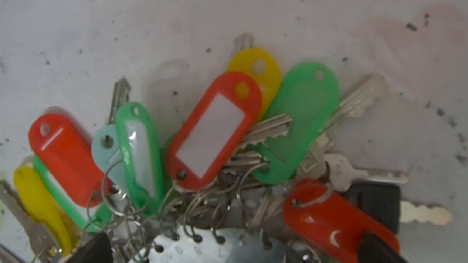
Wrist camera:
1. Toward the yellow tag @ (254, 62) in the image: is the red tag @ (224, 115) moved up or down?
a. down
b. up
b. up
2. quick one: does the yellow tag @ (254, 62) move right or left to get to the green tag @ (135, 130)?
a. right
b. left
b. left
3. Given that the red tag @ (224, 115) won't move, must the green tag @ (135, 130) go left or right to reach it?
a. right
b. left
a. right
